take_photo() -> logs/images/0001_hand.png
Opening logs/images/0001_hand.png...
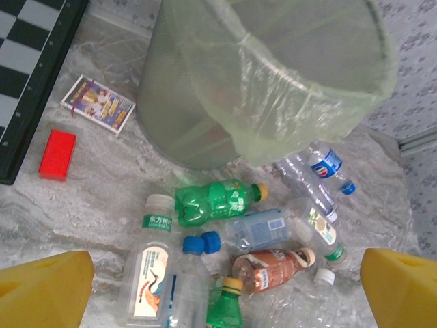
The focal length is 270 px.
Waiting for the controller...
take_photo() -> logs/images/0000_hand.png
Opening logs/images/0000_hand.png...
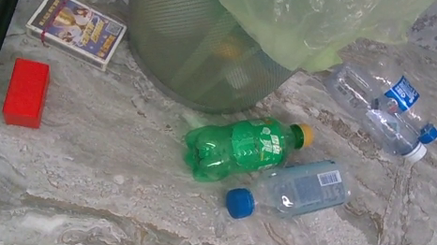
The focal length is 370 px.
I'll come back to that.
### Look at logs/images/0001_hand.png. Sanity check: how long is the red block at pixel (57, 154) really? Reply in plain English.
The physical length of the red block at pixel (57, 154) comes to roughly 6 cm.

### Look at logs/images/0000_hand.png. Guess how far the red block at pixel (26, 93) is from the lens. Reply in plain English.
The depth at the red block at pixel (26, 93) is 35 cm.

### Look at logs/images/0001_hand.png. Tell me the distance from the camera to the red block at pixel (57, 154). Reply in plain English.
Measured from the camera, the red block at pixel (57, 154) is 34 cm away.

